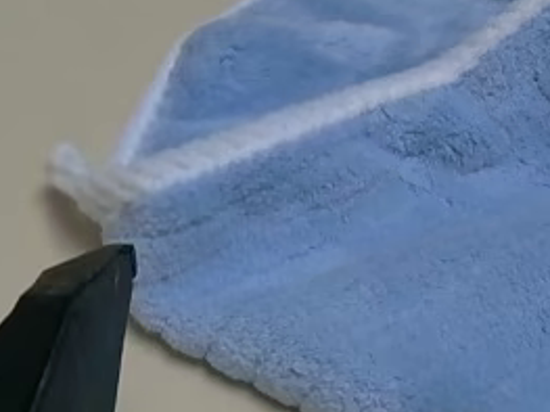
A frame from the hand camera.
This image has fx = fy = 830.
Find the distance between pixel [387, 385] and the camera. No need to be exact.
That's 7 in.

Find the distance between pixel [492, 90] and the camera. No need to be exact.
That's 9 in.

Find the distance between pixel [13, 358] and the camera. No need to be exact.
That's 3 in.

